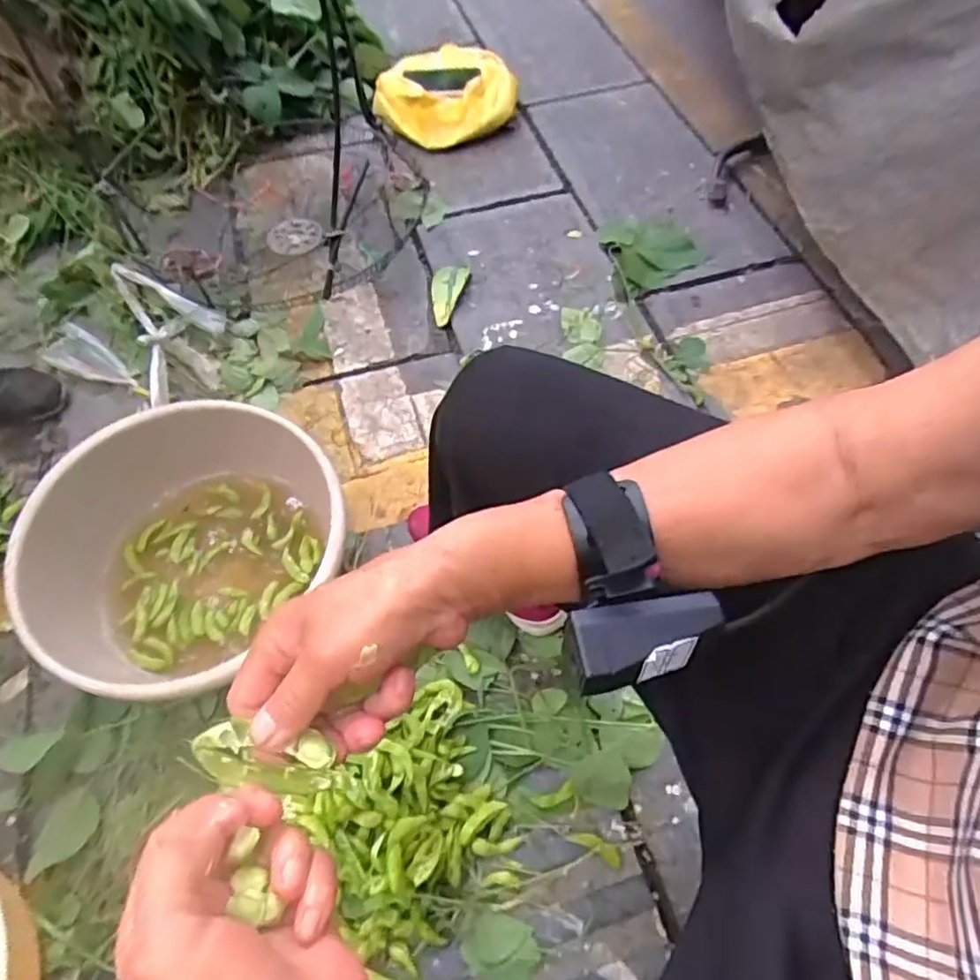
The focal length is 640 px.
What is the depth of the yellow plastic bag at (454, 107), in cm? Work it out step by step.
Edges: (373, 97), (518, 97)
Real span ≈ 28.1 cm
Span in the image = 518 - 373 = 145 px
Distance from the camera = focal length · real span / span in the image = 640 · 28.1 / 145 = 124.0 cm
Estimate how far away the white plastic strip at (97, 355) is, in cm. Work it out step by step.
Edges: (66, 322), (217, 386)
Real span ≈ 25.1 cm
Span in the image = √((217 - 66)² + (386 - 322)²) = 164 px
Distance from the camera = focal length · real span / span in the image = 640 · 25.1 / 164 = 98.0 cm
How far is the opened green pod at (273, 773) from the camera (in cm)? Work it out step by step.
Edges: (190, 748), (335, 763)
Real span ≈ 6.4 cm
Span in the image = √((335 - 190)² + (763 - 748)²) = 146 px
Distance from the camera = focal length · real span / span in the image = 640 · 6.4 / 146 = 28.1 cm
